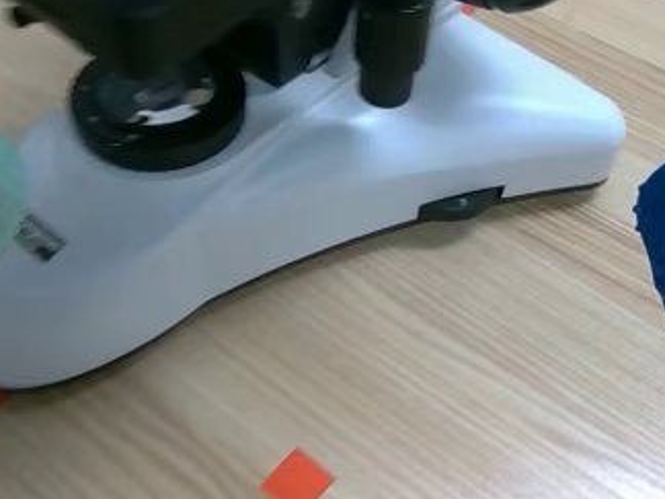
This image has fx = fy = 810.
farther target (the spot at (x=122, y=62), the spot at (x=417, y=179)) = spot at (x=417, y=179)
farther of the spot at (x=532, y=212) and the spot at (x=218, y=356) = spot at (x=532, y=212)
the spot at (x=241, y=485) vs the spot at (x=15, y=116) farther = spot at (x=15, y=116)
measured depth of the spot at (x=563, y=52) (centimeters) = 46.1
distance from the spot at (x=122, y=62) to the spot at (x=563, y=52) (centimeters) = 34.6
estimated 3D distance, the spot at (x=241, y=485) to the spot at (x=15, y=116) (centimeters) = 22.5
